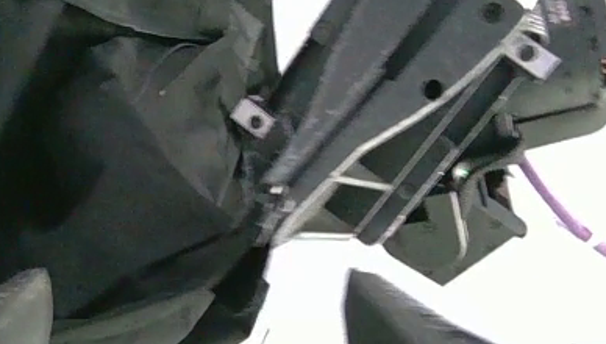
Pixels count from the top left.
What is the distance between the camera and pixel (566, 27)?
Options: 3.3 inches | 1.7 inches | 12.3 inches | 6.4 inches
12.3 inches
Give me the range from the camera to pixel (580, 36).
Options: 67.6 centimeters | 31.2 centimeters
31.2 centimeters
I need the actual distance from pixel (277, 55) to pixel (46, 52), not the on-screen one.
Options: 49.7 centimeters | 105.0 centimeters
49.7 centimeters
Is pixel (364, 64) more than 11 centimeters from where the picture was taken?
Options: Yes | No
Yes
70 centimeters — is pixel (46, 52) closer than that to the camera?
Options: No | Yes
Yes
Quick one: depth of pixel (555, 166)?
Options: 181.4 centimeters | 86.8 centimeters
86.8 centimeters
